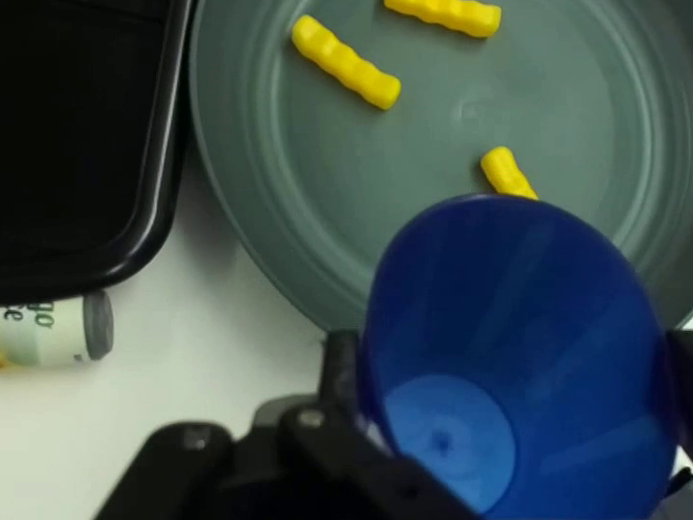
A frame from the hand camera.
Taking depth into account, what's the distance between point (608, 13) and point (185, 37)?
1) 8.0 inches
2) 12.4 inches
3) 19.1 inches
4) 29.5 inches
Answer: 1) 8.0 inches
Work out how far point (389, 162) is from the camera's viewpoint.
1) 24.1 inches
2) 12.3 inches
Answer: 2) 12.3 inches
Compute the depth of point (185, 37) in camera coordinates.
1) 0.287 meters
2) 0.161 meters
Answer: 1) 0.287 meters
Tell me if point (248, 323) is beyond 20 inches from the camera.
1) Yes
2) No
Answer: 2) No
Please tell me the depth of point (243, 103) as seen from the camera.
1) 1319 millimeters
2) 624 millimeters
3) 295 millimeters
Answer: 3) 295 millimeters
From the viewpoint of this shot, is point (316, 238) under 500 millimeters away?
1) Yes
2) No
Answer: 1) Yes
